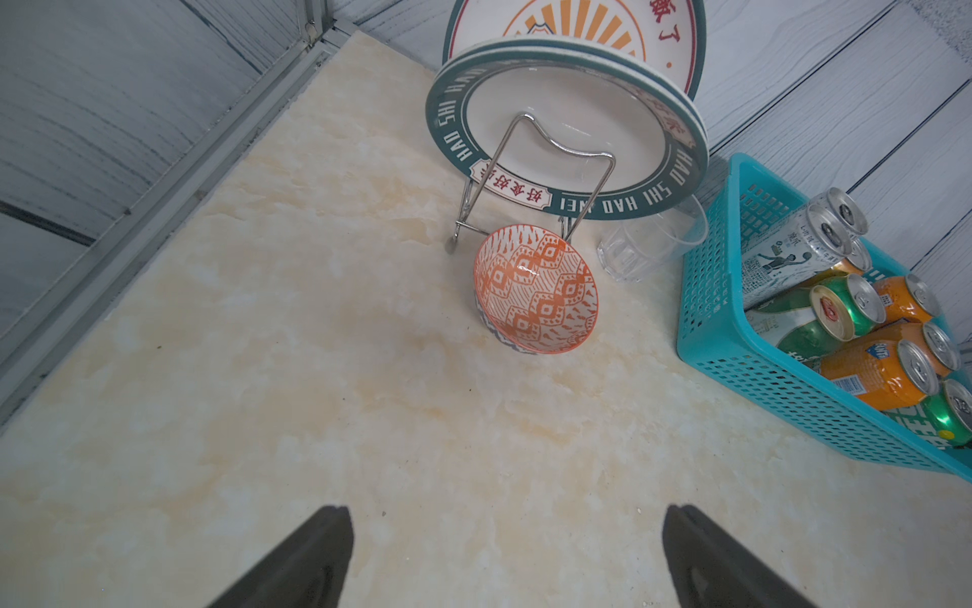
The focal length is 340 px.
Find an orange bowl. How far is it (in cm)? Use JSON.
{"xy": [537, 294], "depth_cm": 33.6}
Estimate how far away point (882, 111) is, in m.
0.39
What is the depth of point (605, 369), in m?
0.35
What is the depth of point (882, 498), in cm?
41.4
